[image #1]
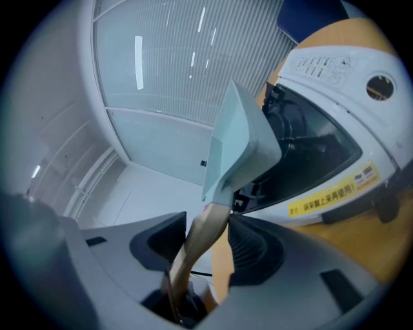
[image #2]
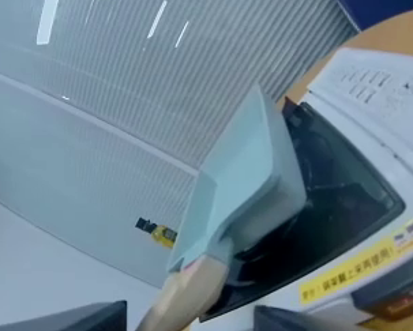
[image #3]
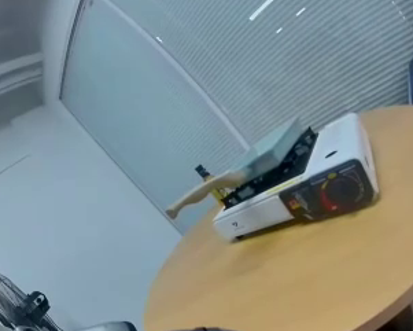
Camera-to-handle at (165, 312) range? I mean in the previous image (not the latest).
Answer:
Approximately 91 mm.
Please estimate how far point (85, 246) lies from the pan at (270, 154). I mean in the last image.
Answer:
Best guess: 1663 mm.
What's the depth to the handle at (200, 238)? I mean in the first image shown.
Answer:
77 mm or so.
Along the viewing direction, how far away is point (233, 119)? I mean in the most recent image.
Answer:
Roughly 1132 mm from the viewpoint.
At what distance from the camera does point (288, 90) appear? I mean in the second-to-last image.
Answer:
Depth: 733 mm.
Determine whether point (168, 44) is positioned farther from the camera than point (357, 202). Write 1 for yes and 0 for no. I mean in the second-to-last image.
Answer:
1
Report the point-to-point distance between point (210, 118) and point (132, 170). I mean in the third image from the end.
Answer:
I get 1966 mm.
